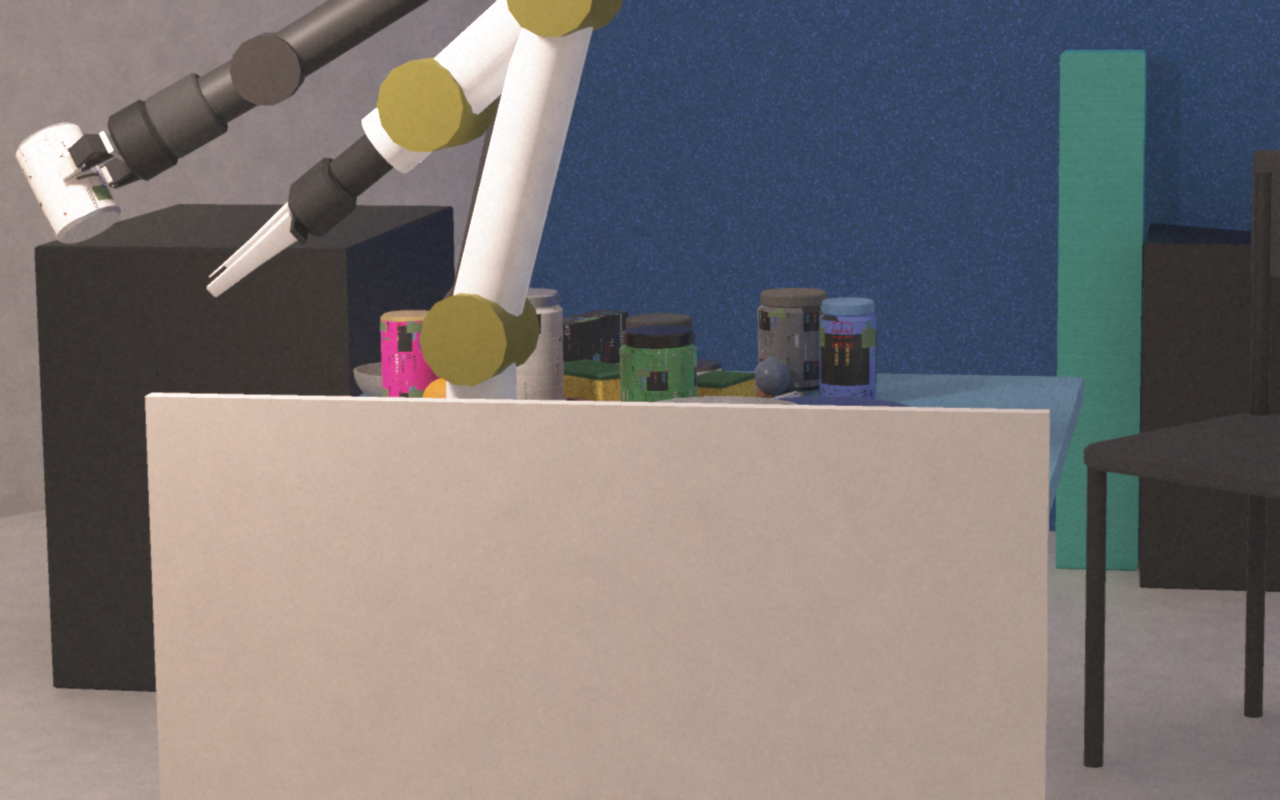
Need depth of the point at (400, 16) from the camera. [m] 3.26
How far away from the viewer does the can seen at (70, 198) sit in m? 3.25
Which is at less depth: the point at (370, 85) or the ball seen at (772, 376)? ball seen at (772, 376)
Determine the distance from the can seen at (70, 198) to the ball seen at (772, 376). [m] 0.86
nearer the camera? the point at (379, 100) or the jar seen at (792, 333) point at (379, 100)
